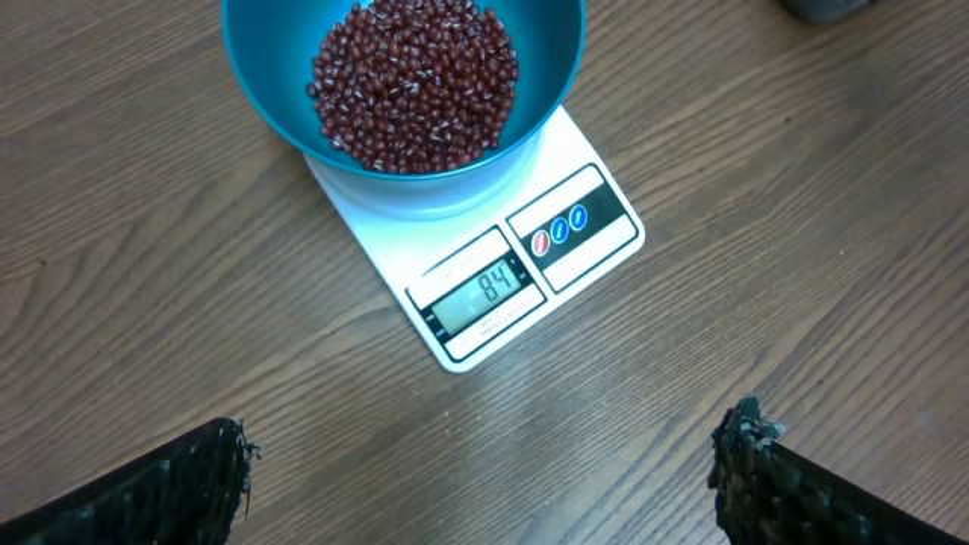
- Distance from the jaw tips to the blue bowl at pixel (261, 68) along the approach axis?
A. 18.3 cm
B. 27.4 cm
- A
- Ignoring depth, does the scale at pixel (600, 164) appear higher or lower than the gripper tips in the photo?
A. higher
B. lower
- A
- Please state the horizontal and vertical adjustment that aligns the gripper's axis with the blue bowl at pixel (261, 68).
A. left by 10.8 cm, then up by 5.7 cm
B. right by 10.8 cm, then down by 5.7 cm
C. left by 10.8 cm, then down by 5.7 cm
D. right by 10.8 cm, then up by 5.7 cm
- A
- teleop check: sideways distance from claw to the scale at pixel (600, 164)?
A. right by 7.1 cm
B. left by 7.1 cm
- A
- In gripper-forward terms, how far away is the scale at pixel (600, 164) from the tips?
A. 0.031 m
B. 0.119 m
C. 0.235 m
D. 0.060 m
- C
